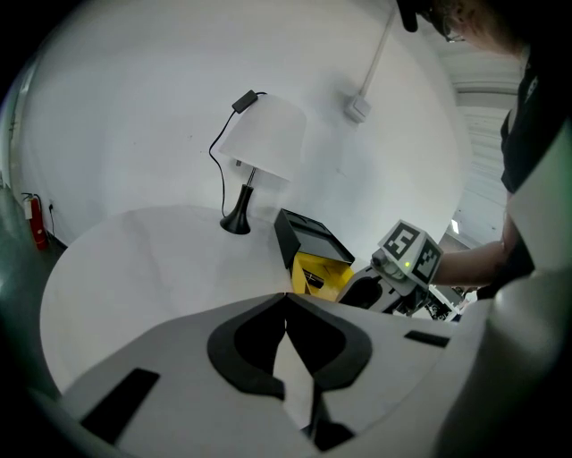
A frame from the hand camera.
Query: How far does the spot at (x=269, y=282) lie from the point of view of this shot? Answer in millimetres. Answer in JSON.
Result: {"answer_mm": 275}
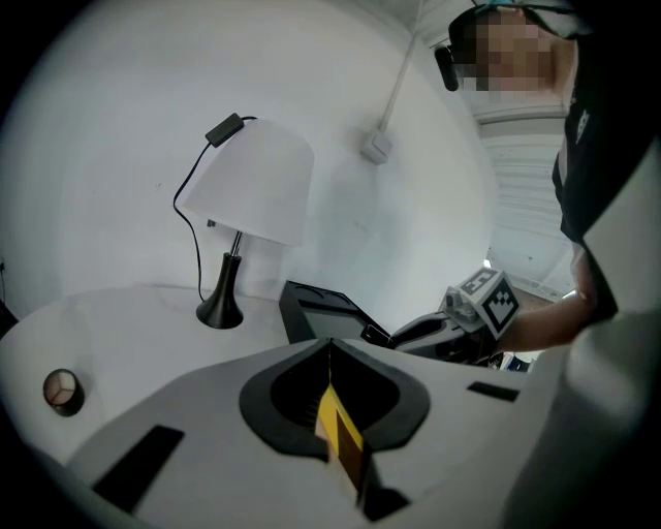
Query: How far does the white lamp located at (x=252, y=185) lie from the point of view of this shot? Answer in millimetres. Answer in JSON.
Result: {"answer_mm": 177}
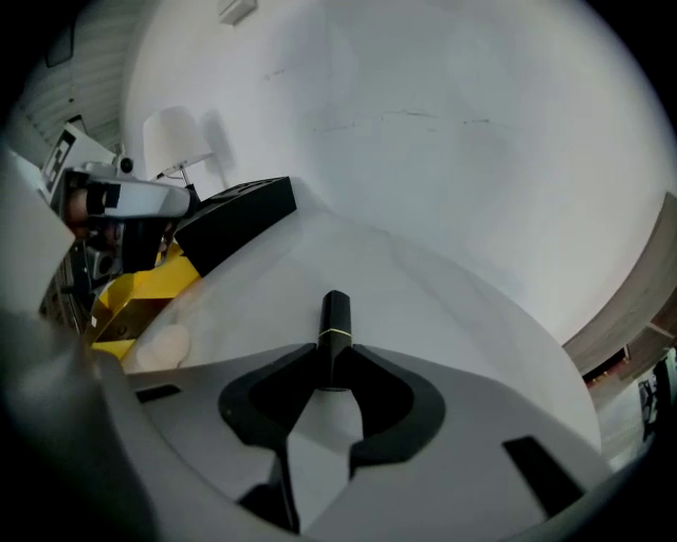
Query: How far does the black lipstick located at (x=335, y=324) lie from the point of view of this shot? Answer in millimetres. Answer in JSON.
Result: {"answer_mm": 112}
